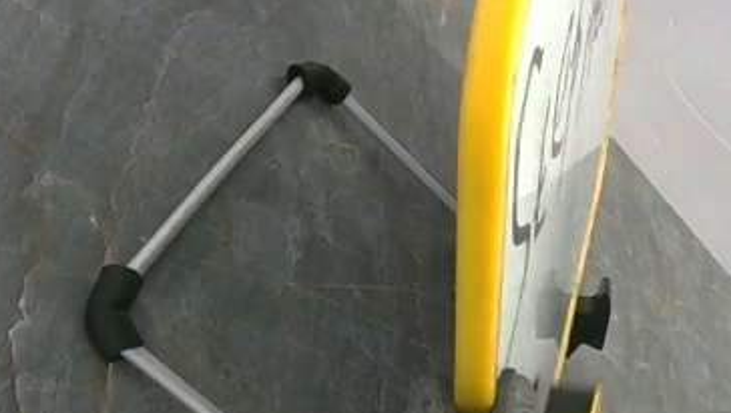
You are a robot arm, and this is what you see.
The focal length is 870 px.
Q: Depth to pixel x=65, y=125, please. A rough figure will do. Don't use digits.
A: Ten inches
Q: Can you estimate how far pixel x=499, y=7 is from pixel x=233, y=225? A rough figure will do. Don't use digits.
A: Seven inches
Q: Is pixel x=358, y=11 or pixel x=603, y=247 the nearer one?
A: Pixel x=358, y=11
